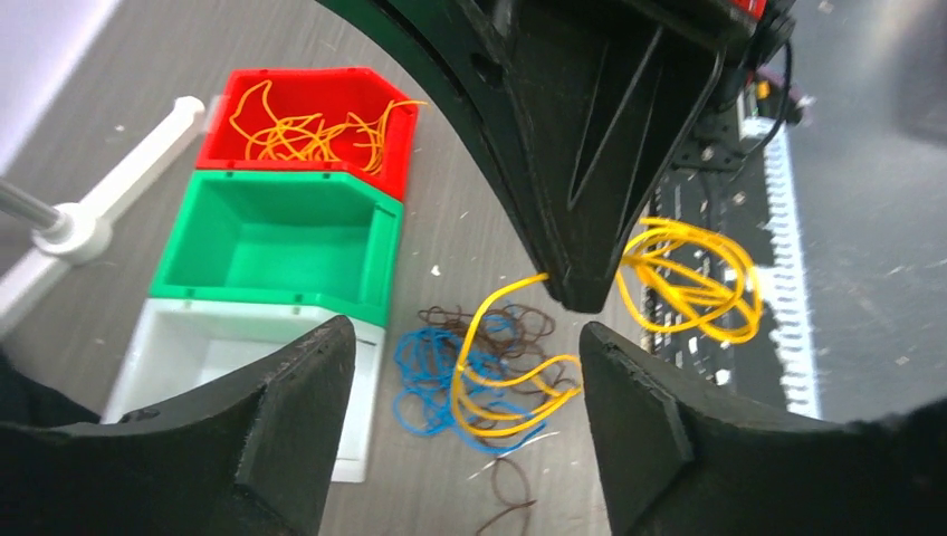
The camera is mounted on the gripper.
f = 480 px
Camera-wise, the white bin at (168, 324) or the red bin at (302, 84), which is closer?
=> The white bin.
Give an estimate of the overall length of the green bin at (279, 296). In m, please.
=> 0.184 m.
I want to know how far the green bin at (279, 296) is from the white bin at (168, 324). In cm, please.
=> 9.9 cm.
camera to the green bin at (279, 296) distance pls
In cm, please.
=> 36.5 cm.
